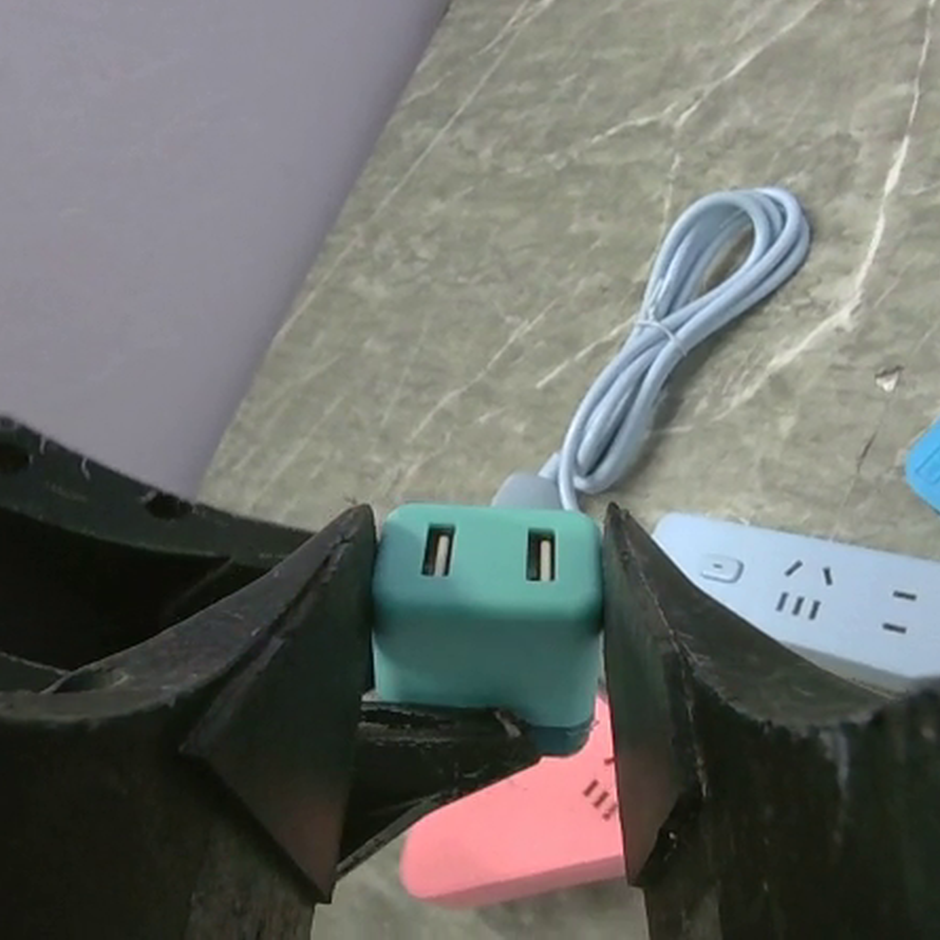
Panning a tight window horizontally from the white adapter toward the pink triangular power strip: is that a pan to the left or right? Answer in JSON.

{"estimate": "left"}

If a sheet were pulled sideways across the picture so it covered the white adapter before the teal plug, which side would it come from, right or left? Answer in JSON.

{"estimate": "right"}

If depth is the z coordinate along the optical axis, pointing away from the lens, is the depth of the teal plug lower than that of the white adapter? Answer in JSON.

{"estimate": "yes"}

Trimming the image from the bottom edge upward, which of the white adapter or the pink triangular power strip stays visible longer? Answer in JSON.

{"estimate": "the white adapter"}

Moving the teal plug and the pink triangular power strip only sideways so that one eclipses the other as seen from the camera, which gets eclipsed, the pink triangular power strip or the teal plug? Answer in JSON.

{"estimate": "the pink triangular power strip"}

